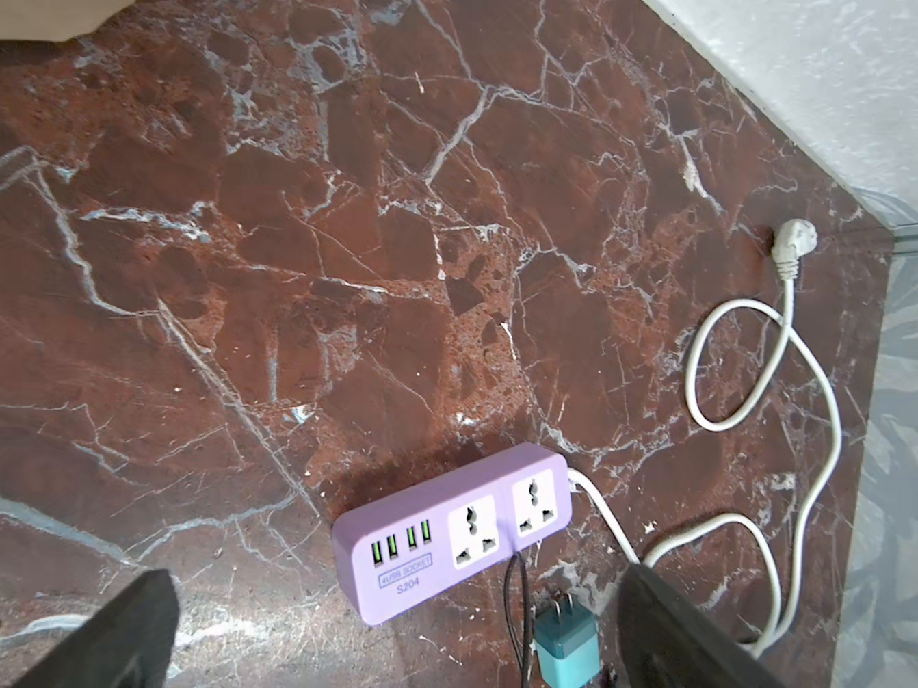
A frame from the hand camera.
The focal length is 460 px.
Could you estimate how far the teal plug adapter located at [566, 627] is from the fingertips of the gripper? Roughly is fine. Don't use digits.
thirty-one centimetres

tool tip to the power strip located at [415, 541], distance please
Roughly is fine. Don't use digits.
eighteen centimetres

